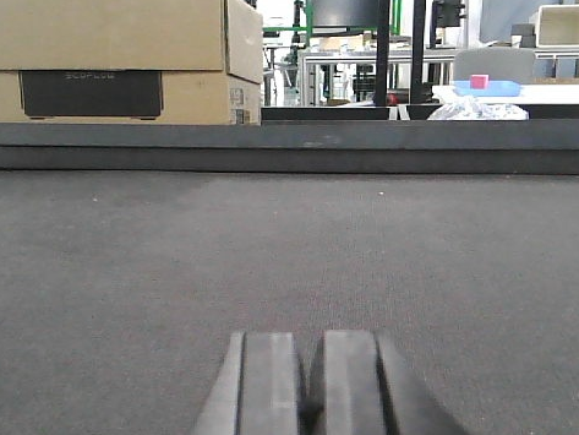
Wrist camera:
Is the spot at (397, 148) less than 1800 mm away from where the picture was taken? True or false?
True.
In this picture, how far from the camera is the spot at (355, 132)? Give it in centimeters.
95 cm.
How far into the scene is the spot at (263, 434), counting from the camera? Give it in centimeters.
9 cm.
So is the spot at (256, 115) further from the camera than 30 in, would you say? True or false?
True.
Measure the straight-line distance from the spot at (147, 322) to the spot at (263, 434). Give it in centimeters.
44 cm.
